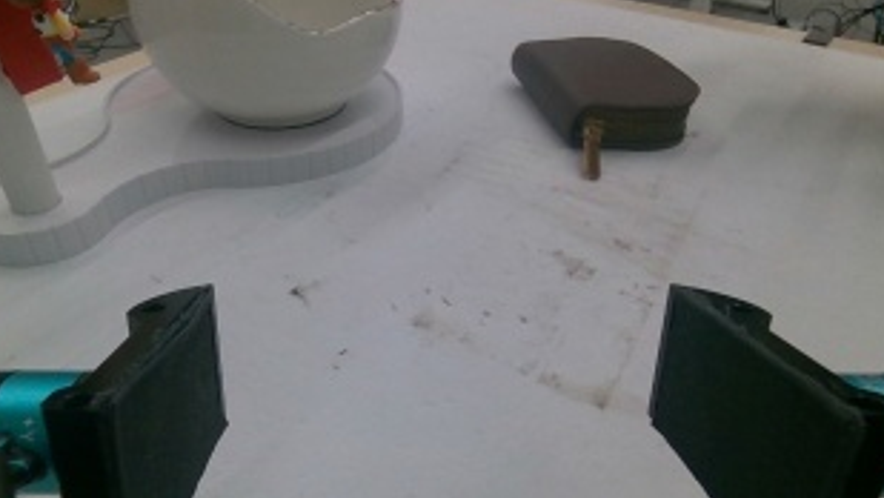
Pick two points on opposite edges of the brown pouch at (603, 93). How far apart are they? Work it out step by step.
Physical span ≈ 9.6 cm
Endpoints: (527, 93), (699, 93)
Span in pixels = 699 - 527 = 172 px
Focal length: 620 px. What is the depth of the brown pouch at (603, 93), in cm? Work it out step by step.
Distance from the camera = focal length × physical span / span in pixels = 620 × 9.6 / 172 = 34.6 cm
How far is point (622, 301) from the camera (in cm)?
24.8
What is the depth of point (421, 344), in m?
0.226
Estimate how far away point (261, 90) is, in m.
0.295
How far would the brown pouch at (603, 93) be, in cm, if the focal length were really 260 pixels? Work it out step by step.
Distance from the camera = focal length × physical span / span in pixels = 260 × 9.6 / 172 = 14.5 cm
